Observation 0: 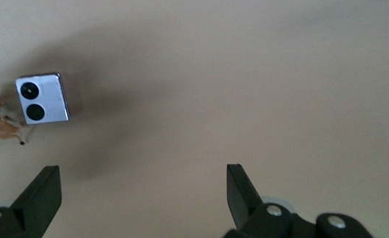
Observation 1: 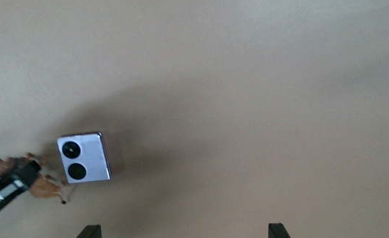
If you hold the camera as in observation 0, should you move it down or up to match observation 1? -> Up
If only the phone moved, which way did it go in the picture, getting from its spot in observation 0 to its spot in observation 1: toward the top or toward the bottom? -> Toward the bottom
